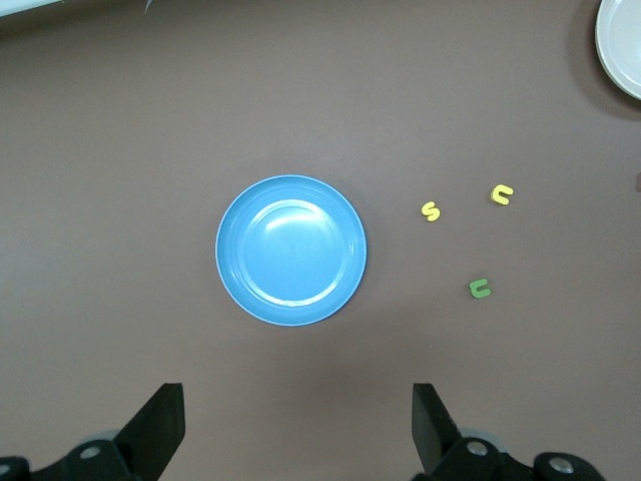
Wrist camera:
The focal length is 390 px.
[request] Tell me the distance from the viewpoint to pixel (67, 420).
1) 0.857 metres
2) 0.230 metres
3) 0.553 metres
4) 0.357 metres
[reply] 3)
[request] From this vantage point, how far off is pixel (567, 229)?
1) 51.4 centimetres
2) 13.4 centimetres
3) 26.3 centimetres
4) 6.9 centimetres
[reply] 1)
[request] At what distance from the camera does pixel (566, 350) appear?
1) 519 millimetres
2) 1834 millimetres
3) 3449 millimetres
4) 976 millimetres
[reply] 1)
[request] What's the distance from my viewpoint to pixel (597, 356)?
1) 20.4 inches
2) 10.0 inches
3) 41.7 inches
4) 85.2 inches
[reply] 1)
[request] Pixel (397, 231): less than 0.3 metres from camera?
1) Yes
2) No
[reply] 2)
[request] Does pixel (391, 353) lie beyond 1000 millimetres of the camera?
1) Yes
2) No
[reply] 2)
